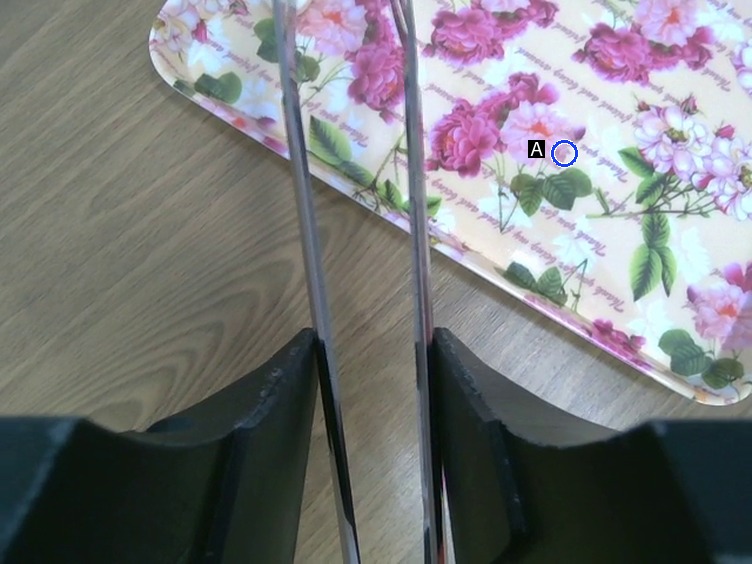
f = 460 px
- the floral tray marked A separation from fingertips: 13.0 cm
